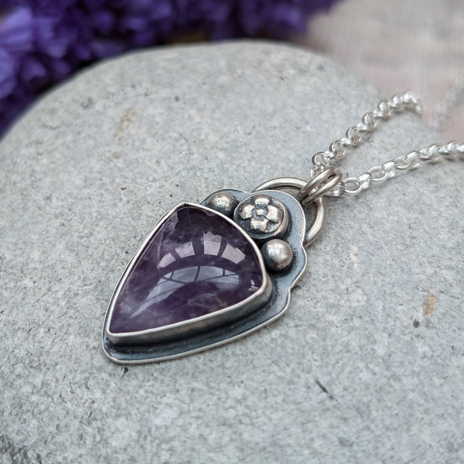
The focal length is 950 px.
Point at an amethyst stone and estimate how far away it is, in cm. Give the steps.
Location: (189, 276)
Endpoints: (110, 320), (251, 242)
Size in the image = sqrt((251 - 110)^2 + (320 - 242)^2) = 161 px
True size: about 1.9 cm
Distance from the camera = focal length * true size / size in the image = 950 * 1.9 / 161 = 11.2 cm
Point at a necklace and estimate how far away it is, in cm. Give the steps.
Location: (242, 253)
Endpoints: (105, 346), (421, 111)
Size in the image = sqrt((421 - 105)^2 + (346 - 111)^2) = 394 px
True size: about 4.6 cm
Distance from the camera = focal length * true size / size in the image = 950 * 4.6 / 394 = 11.1 cm
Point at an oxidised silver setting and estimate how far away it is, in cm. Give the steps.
Location: (239, 321)
Endpoints: (124, 364), (304, 230)
Size in the image = sqrt((304 - 124)^2 + (364 - 230)^2) = 224 px
True size: about 2.6 cm
Distance from the camera = focal length * true size / size in the image = 950 * 2.6 / 224 = 11.0 cm
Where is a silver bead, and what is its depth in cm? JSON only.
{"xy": [262, 217], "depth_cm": 11.4}
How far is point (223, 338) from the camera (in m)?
0.109
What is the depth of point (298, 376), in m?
0.107
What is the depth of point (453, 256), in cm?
11.6
